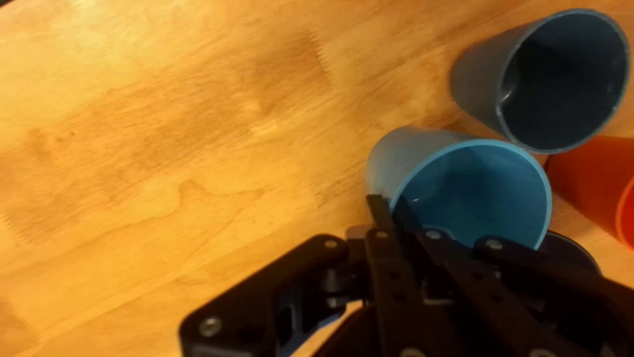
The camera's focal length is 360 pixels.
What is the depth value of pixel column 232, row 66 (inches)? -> Approximately 10.2 inches.
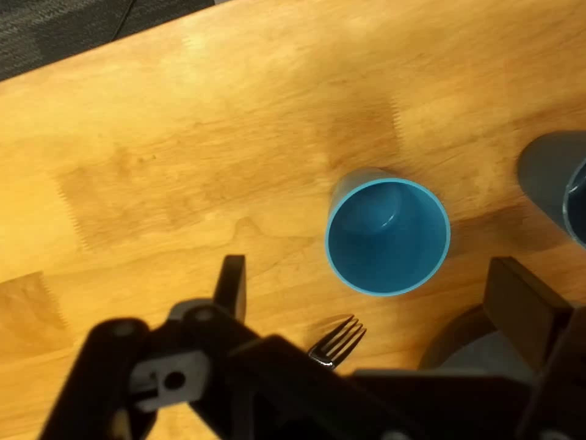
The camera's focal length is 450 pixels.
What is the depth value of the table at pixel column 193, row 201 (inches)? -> Approximately 14.2 inches.
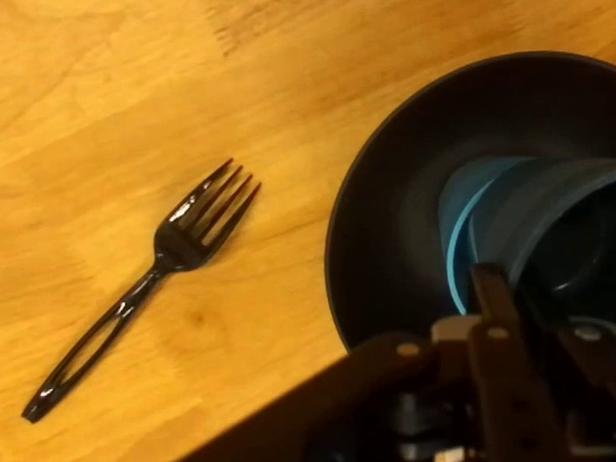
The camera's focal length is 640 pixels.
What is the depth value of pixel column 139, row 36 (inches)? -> Approximately 12.0 inches.
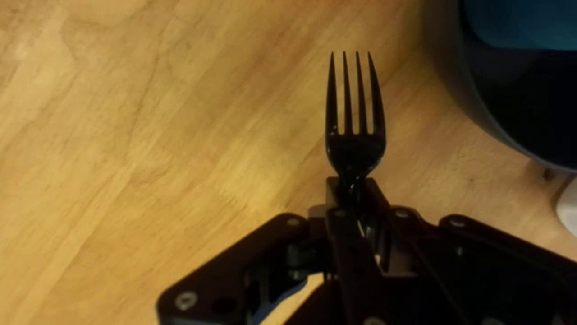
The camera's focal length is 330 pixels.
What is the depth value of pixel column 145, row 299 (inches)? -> Approximately 8.5 inches.
